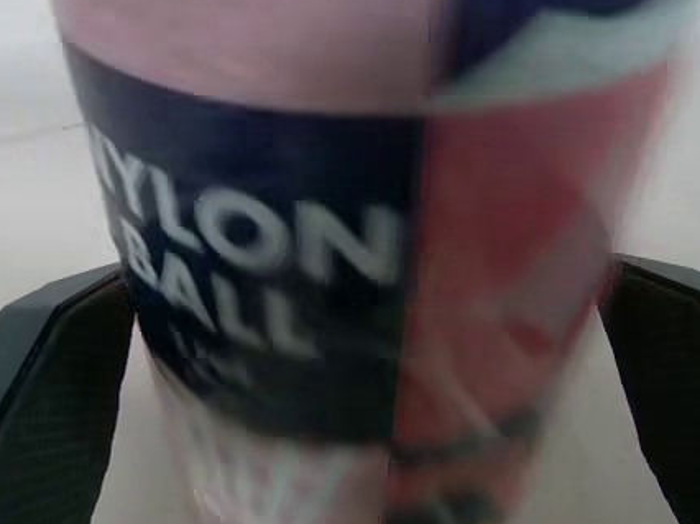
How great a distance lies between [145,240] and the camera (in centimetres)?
6.1

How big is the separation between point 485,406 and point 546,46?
38mm

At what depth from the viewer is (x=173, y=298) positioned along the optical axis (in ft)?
0.205

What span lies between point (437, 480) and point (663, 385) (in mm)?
31

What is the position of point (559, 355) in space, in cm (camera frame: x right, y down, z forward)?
(2.3, 1.0, 7.3)

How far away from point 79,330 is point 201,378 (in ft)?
0.060

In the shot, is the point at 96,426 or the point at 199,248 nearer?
the point at 199,248

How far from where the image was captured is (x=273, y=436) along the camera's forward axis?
6.8cm

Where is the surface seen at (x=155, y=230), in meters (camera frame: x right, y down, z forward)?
(-0.018, -0.003, 0.060)

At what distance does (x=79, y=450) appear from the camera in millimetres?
74

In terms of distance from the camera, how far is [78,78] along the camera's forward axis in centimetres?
5.9

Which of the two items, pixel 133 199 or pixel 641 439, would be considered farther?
pixel 641 439

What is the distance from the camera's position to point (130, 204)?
6.0 centimetres

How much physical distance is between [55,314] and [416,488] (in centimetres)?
4.5

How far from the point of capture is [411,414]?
0.066 metres

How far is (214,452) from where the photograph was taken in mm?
74

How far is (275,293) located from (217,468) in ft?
0.095

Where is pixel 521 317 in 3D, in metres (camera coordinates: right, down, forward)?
(0.017, 0.005, 0.065)

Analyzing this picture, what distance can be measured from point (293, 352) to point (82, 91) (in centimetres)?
3.2

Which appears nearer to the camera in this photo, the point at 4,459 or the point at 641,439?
the point at 4,459

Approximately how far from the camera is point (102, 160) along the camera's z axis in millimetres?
61
